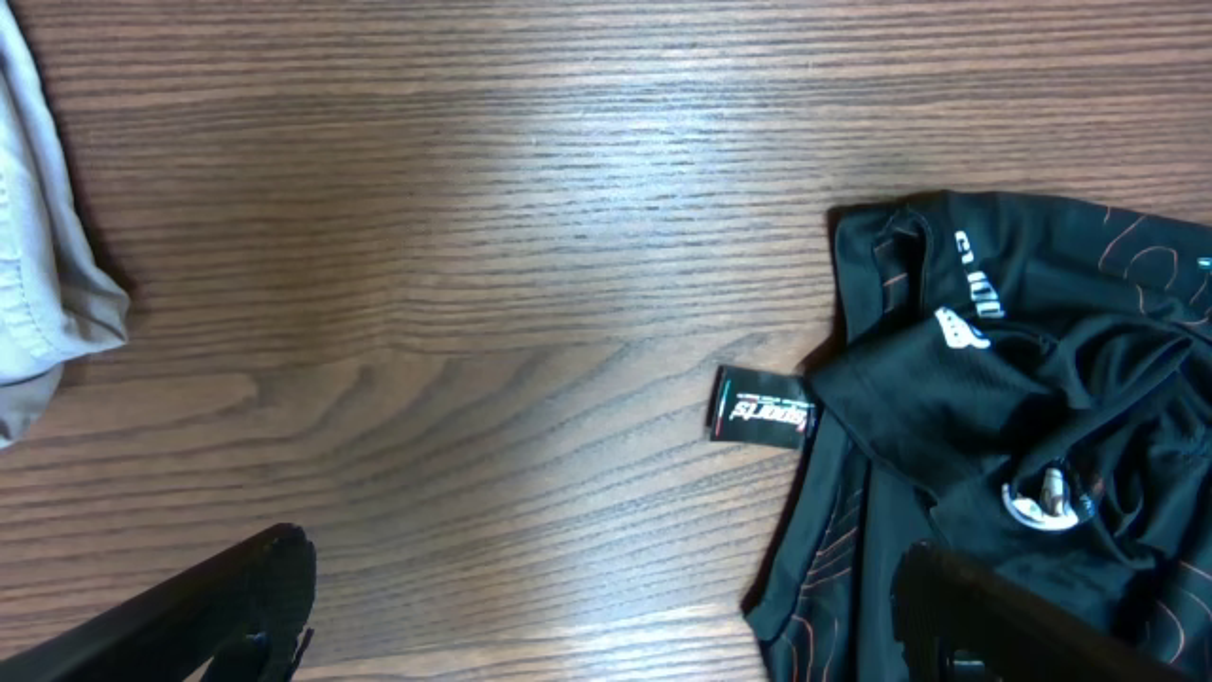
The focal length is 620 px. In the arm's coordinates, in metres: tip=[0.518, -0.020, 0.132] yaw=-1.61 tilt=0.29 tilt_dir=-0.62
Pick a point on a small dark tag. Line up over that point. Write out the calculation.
Small dark tag: pixel (764, 413)
Spot straight below the gripper: (545, 354)
Error right in the image ≈ 0.086 m
Error up in the image ≈ -0.027 m
Image right, in the arm's axes = (cos(yaw), sin(yaw)) = (cos(-1.61), sin(-1.61)) = (-0.039, -0.999)
Image up, in the arm's axes = (-sin(yaw), cos(yaw)) = (0.999, -0.039)
Move = error right · image right + error up · image up = 0.086 · (-0.039, -0.999) + (-0.027) · (0.999, -0.039) = (-0.030, -0.085) m
Goal = tip + move = (0.518, -0.020) + (-0.030, -0.085) = (0.488, -0.105) m
Length of the move = √((-0.030)² + (-0.085)²) = 0.090 m
Lined up to begin with (within 0.02 m)? 0.090 ≥ 0.02, so no
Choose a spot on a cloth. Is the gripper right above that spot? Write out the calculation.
Cloth: pixel (1019, 368)
Spot straight below the gripper: (545, 354)
Error right in the image ≈ 0.177 m
Error up in the image ≈ -0.004 m
Image right, in the arm's axes = (cos(yaw), sin(yaw)) = (cos(-1.61), sin(-1.61)) = (-0.039, -0.999)
Image up, in the arm's axes = (-sin(yaw), cos(yaw)) = (0.999, -0.039)
Move = error right · image right + error up · image up = 0.177 · (-0.039, -0.999) + (-0.004) · (0.999, -0.039) = (-0.011, -0.177) m
Goal = tip + move = (0.518, -0.020) + (-0.011, -0.177) = (0.507, -0.197) m
Length of the move = √((-0.011)² + (-0.177)²) = 0.177 m
Lined up (within 0.02 m)? 0.177 ≥ 0.02, so no
